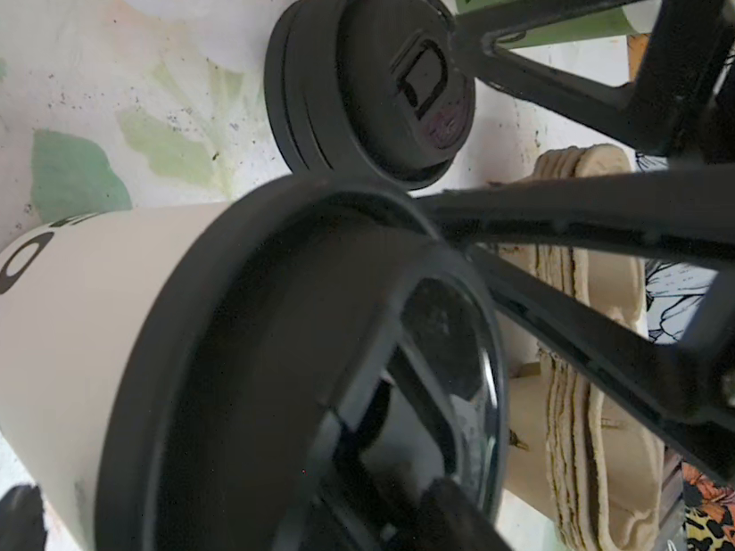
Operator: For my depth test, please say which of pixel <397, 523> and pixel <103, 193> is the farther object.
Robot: pixel <103, 193>
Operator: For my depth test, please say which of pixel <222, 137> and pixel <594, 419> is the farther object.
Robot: pixel <594, 419>
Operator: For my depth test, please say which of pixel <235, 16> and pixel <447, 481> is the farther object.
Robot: pixel <235, 16>
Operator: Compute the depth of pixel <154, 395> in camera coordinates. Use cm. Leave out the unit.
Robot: 8.3
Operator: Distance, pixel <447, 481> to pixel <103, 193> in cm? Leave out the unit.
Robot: 14.1
